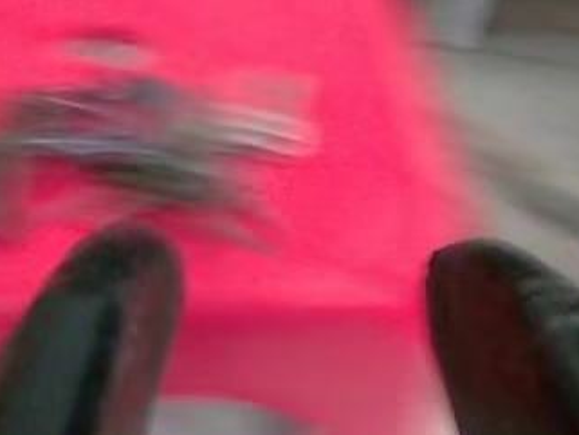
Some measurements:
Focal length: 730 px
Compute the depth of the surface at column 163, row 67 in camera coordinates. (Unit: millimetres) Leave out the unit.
294
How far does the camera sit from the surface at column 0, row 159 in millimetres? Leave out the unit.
251
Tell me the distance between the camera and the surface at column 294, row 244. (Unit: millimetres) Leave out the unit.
247
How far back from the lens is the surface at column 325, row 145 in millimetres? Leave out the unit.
278
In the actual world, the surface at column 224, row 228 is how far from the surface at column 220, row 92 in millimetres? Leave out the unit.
67
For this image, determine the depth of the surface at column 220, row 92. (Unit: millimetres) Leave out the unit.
288
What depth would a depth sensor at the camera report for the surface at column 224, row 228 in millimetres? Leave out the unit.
247
